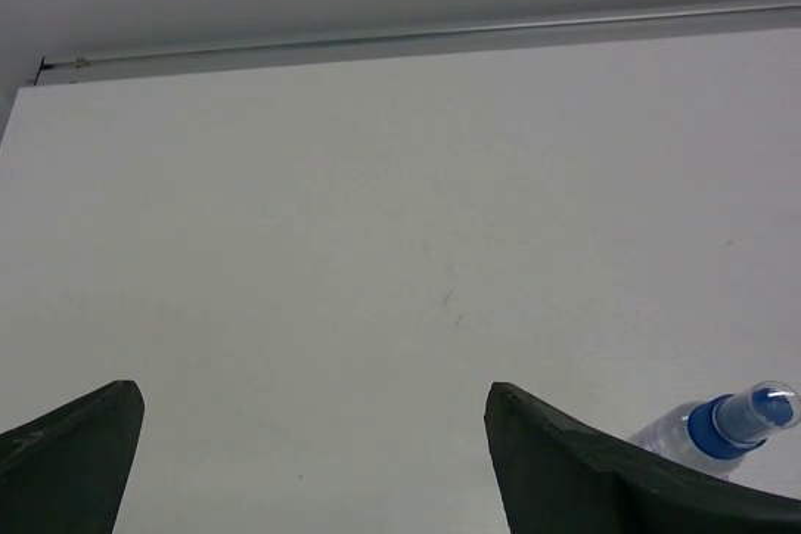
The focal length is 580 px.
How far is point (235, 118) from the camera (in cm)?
44.9
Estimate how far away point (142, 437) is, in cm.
34.7
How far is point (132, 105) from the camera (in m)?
0.47
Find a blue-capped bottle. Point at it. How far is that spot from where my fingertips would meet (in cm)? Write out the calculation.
Where the fingertips would meet: pixel (310, 392), depth ≈ 14.9 cm
Blue-capped bottle: pixel (707, 435), depth ≈ 21.6 cm
Forward = object depth − fingertip depth = 21.6 − 14.9 = 6.7 cm
Right of the fingertips ≈ 14.8 cm
Down from the fingertips ≈ 2.4 cm
Distance = √(forward² + right² + down²) = √(6.7² + 14.8² + 2.4²) = 16.4 cm
